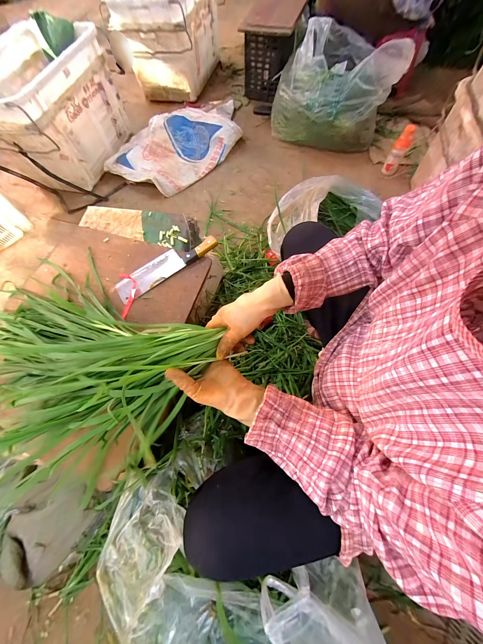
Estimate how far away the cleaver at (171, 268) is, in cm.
55.3
